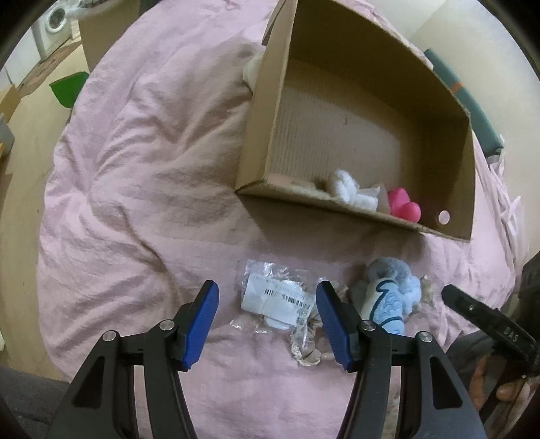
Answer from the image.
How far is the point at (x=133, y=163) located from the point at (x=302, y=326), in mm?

around 198 mm

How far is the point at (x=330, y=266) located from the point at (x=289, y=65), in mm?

around 223 mm

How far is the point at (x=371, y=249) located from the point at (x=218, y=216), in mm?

around 160 mm

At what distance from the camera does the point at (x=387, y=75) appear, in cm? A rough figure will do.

around 16 cm

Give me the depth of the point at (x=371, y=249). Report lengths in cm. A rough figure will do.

around 20 cm

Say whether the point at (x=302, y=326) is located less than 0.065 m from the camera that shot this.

no

